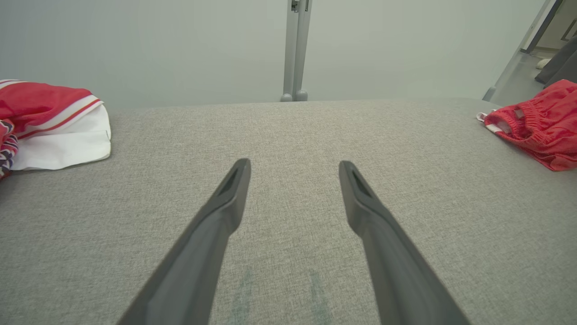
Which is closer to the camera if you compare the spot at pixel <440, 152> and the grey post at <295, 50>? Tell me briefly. The spot at pixel <440, 152> is the nearer one.
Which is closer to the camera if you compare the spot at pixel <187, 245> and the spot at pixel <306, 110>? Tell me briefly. The spot at pixel <187, 245> is the nearer one.
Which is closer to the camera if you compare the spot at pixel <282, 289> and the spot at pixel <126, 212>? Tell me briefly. The spot at pixel <282, 289> is the nearer one.
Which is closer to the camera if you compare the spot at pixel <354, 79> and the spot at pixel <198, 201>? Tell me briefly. The spot at pixel <198, 201> is the nearer one.
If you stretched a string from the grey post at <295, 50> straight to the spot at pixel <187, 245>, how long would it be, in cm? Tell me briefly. 64.3 centimetres or so.
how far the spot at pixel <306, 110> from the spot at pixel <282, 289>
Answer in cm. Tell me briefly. Approximately 26.7 centimetres.
